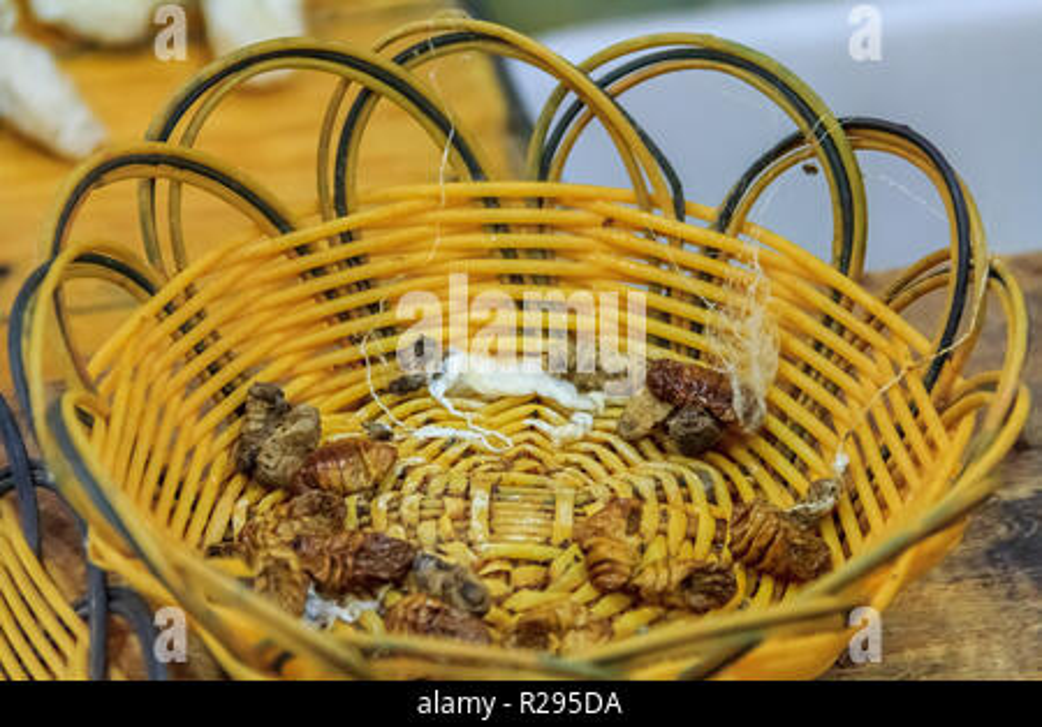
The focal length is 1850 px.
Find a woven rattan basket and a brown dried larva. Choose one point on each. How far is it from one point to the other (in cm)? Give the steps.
Woven rattan basket: at (519, 248), depth ≈ 45.6 cm
Brown dried larva: at (355, 561), depth ≈ 39.4 cm
Offset in the image plane ≈ 7.9 cm
Depth offset = 45.6 - 39.4 = 6.2 cm
Total distance = √(offset in the image plane² + depth offset²) = √(7.9² + 6.2²) = 10.0 cm
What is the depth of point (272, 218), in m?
0.444
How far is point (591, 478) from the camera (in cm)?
43.5
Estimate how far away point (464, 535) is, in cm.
41.7
